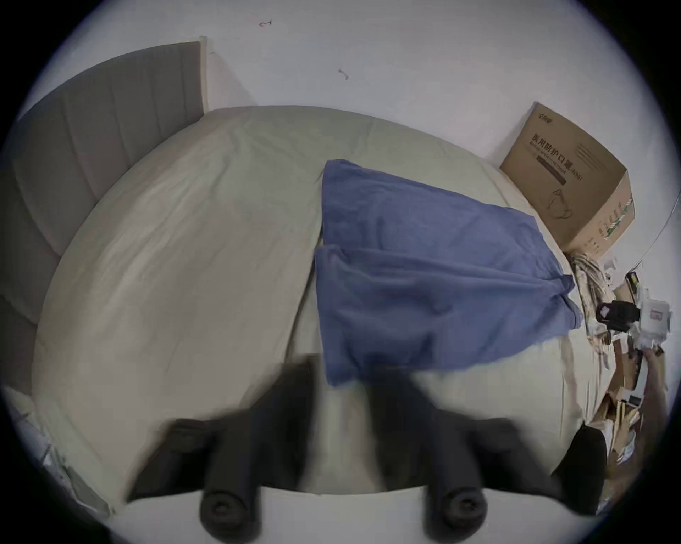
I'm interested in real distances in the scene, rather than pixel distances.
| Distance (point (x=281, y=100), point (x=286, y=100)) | 2 centimeters |
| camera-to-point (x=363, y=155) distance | 39 centimeters |
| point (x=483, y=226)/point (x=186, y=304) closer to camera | point (x=186, y=304) |
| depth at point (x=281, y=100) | 61 centimeters |
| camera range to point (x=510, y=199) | 52 centimeters |
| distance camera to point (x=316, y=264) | 21 centimeters |
